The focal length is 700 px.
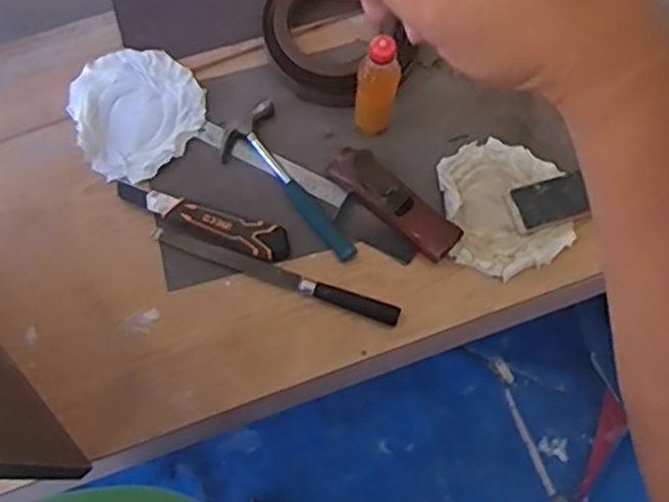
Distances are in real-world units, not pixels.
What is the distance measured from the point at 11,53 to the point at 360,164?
538 mm

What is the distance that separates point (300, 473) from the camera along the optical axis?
4.465 ft

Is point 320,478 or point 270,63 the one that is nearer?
point 270,63

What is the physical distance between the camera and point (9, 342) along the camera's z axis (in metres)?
0.862

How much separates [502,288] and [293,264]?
0.262 m

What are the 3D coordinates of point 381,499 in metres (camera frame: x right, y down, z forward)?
(0.091, 0.478, 1.359)

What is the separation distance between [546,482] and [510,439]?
102mm

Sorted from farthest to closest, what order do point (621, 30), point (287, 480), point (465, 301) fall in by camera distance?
point (287, 480)
point (465, 301)
point (621, 30)

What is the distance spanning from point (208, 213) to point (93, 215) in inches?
6.14

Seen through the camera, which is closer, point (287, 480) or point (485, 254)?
point (485, 254)

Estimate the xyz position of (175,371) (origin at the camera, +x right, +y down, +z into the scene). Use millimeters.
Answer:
(-192, 146, 847)

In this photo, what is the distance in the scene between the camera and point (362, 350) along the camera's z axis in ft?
2.803

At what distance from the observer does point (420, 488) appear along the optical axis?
4.485 ft

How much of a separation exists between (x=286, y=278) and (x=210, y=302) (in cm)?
9.9

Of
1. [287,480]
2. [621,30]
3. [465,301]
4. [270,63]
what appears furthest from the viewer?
[287,480]

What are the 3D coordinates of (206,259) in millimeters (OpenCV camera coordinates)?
(-163, 11, 894)

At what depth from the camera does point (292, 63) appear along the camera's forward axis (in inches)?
38.59

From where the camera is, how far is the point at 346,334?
2.816 ft

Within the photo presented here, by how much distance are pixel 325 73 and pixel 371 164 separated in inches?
7.51

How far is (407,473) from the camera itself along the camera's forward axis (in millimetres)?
1375

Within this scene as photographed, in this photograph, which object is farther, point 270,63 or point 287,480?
point 287,480

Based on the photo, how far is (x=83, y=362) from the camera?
0.854 m

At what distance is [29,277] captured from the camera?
2.923 ft
